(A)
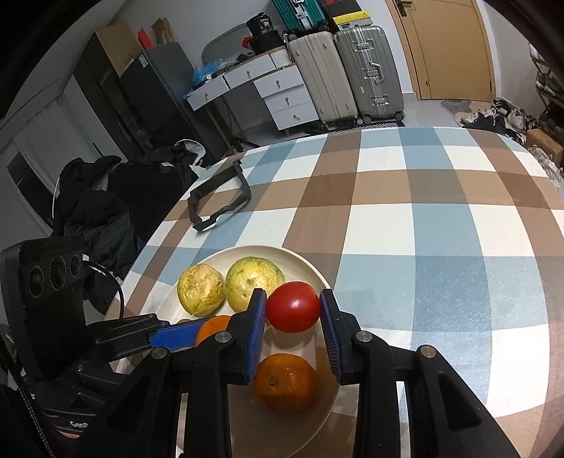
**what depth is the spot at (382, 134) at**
About 304 millimetres

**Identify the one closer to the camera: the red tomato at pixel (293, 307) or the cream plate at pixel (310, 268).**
The red tomato

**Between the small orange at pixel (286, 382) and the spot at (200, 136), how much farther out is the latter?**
About 1576 millimetres

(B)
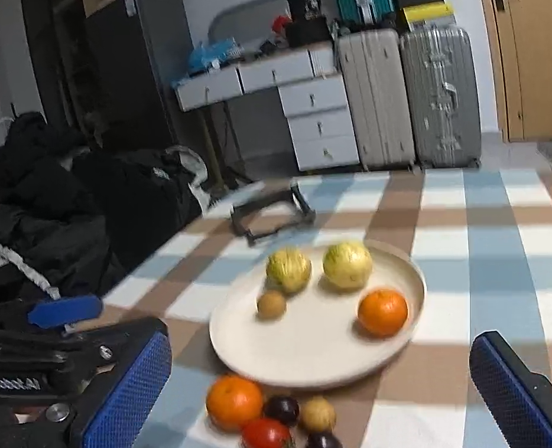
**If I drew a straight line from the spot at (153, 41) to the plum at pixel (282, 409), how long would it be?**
About 2244 millimetres

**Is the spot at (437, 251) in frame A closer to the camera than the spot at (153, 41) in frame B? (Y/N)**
Y

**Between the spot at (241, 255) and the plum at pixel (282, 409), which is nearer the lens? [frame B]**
The plum at pixel (282, 409)

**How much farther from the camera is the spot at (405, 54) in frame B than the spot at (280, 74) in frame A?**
358 millimetres

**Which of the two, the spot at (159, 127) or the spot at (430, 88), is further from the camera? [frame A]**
The spot at (159, 127)

